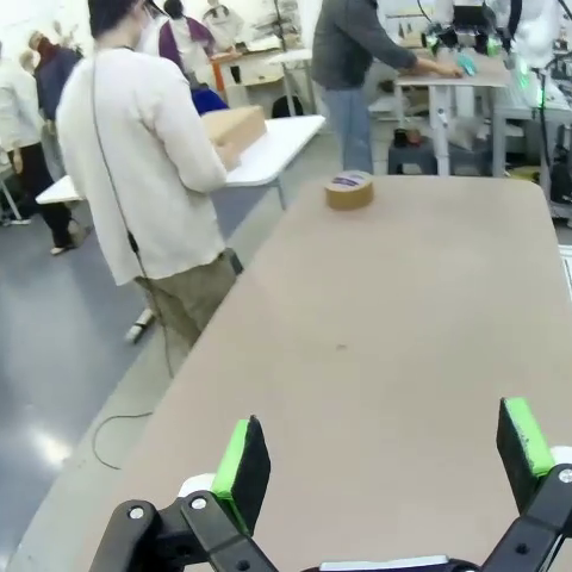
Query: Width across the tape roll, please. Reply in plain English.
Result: The tape roll is approximately 106 millimeters in width.
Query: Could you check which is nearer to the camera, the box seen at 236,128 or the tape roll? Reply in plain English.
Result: Out of the box seen at 236,128 and the tape roll, closest to the camera is the tape roll.
